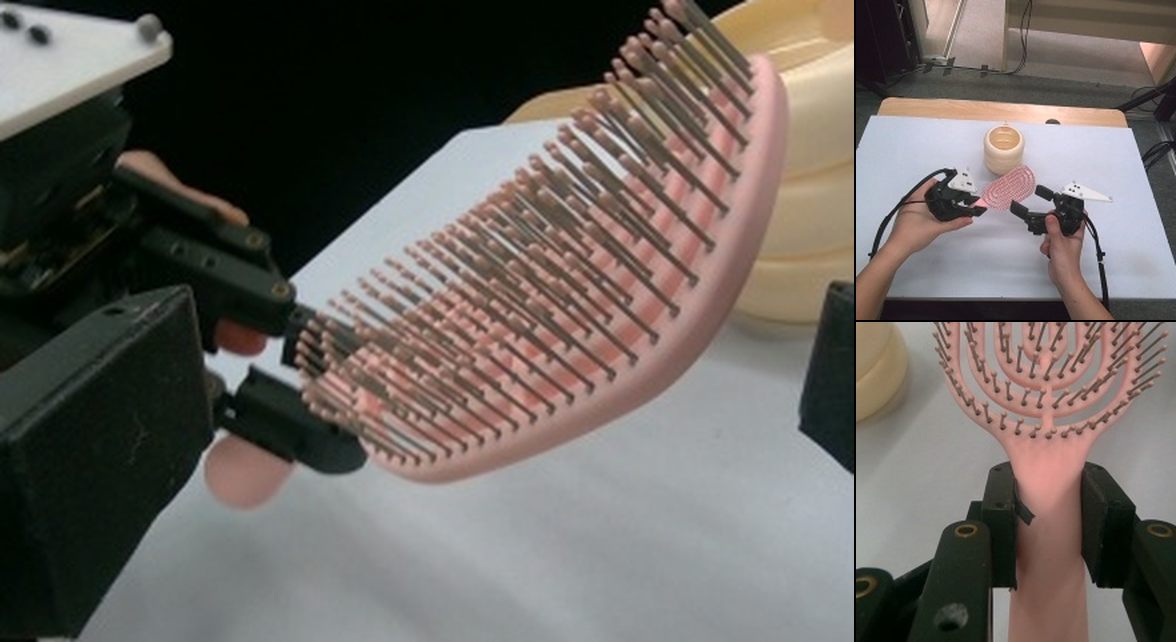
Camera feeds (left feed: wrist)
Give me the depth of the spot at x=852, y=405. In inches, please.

3.2 in

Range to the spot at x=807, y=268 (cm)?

20.8 cm

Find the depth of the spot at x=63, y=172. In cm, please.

15.3 cm

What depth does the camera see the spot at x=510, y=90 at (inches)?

56.5 in

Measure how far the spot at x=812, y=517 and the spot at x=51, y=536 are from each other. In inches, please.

7.6 in

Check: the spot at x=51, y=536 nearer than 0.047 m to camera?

No

